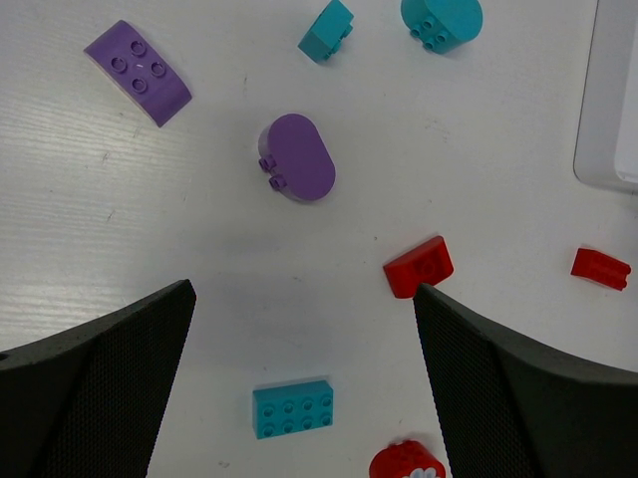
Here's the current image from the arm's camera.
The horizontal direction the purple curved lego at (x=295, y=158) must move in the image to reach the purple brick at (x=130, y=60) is left.
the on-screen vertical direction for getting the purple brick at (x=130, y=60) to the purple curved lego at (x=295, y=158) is down
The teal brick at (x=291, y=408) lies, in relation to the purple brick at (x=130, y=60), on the right side of it in the image.
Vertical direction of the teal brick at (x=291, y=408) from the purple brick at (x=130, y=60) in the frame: down
